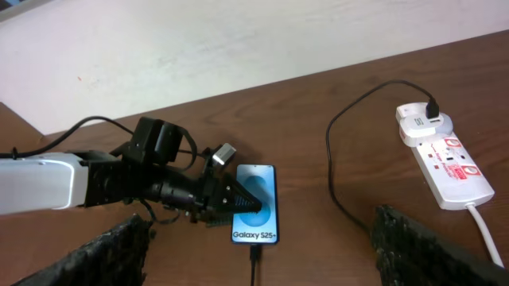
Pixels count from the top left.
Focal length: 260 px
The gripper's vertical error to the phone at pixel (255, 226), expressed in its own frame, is 23 centimeters down.
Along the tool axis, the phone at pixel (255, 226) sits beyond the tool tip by 25 centimeters.
